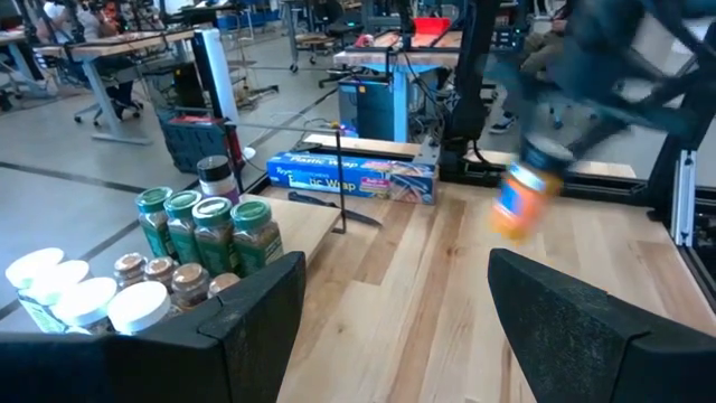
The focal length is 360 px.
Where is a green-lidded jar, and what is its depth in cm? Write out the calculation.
Location: (257, 234)
Edges: (234, 240), (279, 233)
Size in the image = sqrt((279 - 234)**2 + (240 - 233)**2) = 46 px
Actual size ~ 5.0 cm
Distance from the camera = focal length * actual size / size in the image = 360 * 5.0 / 46 = 39.1 cm
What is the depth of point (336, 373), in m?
0.398
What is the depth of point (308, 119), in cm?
376.7
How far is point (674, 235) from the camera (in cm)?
57.8
